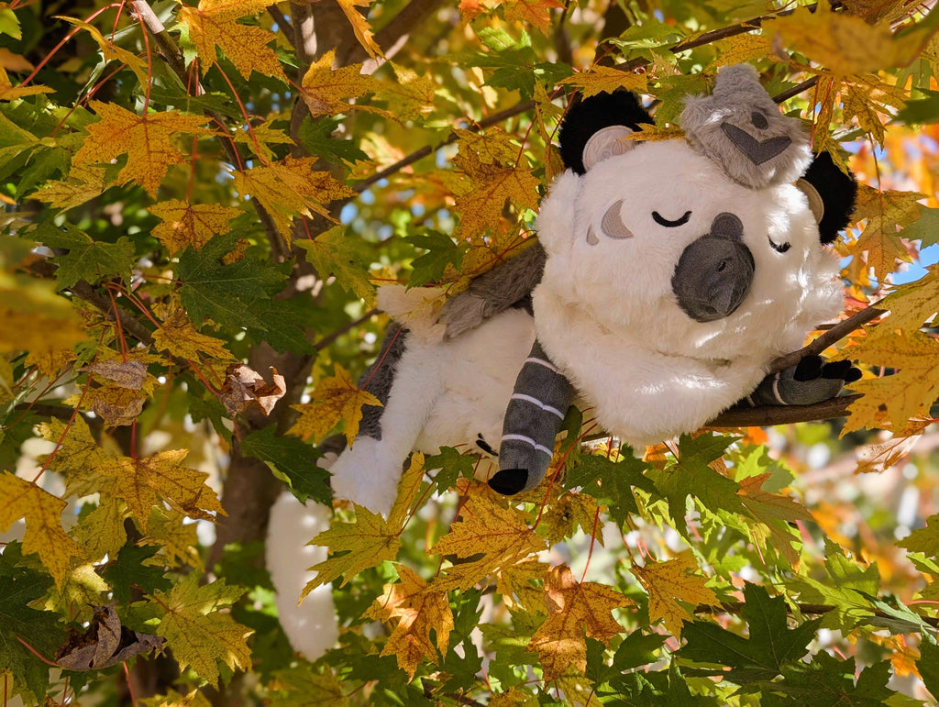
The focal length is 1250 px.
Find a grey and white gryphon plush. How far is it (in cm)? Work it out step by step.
Pixel: (611, 305)
Edge pixels: (268, 549), (826, 155)
Span in pixels = sqrt((826 - 268)^2 + (549 - 155)^2) = 683 px
Physical span ≈ 47.0 cm
Distance from the camera = focal length * physical span / span in pixels = 1250 * 47.0 / 683 = 86.0 cm
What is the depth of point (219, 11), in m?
0.857
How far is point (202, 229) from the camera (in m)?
0.967
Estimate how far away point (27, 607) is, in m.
0.912
